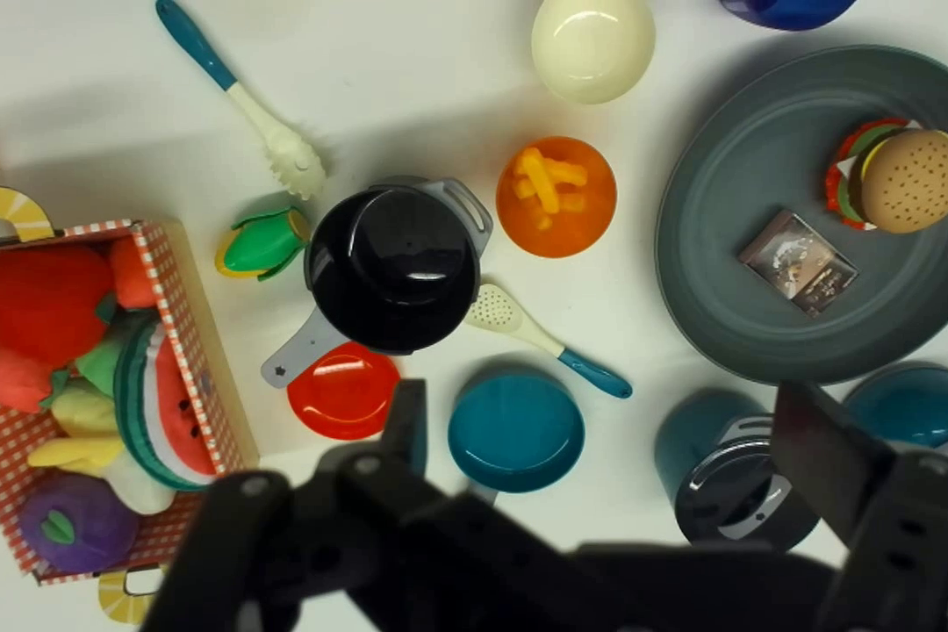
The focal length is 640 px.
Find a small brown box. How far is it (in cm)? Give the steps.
Location: (798, 262)
Endpoints: (761, 232), (837, 296)
Apparent size = √((837 − 761)² + (296 − 232)²) = 99 px
Actual size ≈ 7.9 cm
Depth = focal length × actual size ÷ apparent size = 640 × 7.9 ÷ 99 = 51.1 cm
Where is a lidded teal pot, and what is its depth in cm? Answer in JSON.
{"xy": [747, 496], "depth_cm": 48.6}
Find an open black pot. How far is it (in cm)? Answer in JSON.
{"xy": [391, 268], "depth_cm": 50.5}
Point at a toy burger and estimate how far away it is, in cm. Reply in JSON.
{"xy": [913, 179], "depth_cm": 41.4}
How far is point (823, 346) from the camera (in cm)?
52.0
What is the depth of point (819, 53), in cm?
42.5
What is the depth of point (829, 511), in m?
0.134
